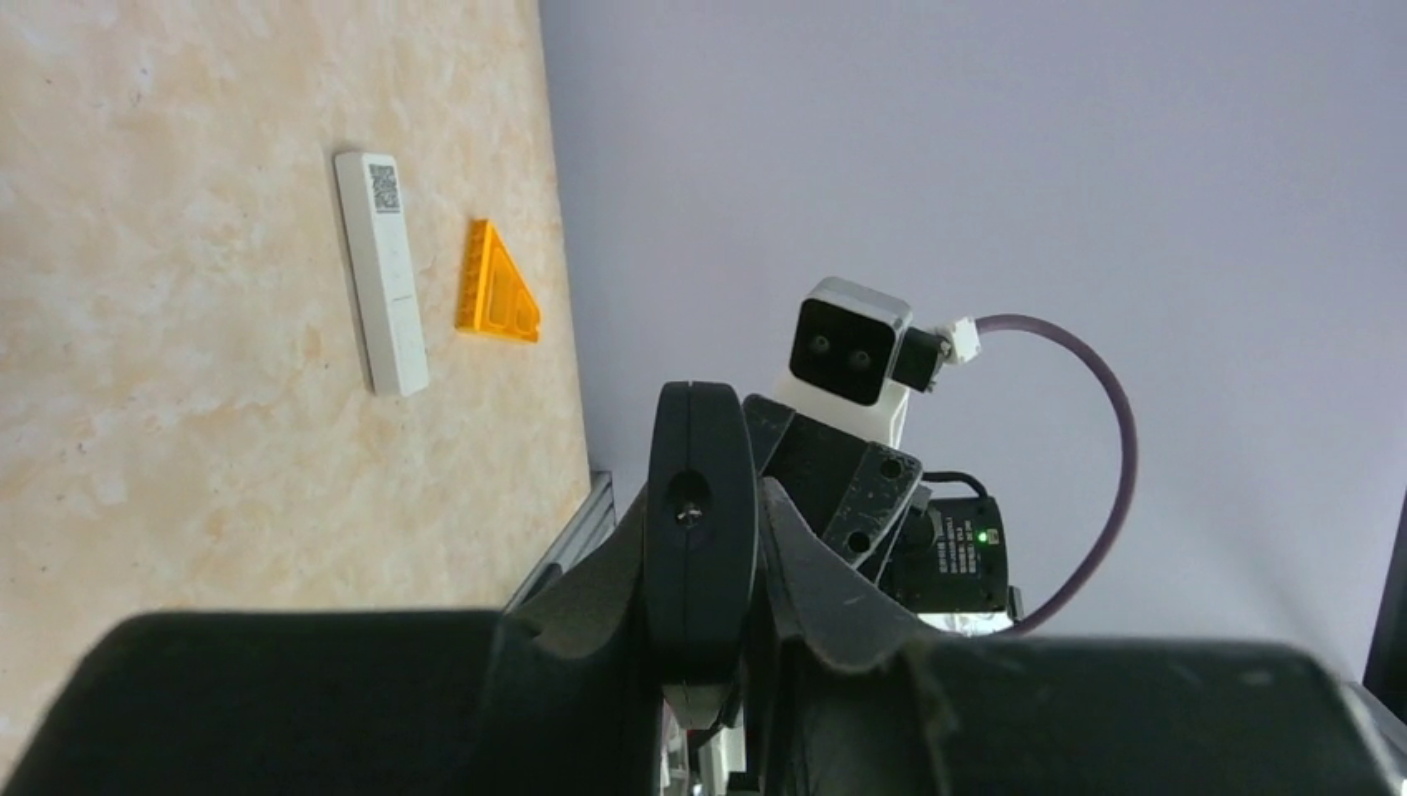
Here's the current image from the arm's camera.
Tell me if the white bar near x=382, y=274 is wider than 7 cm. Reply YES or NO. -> NO.
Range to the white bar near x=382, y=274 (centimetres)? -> 43.5
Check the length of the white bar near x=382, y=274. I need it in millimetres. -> 147
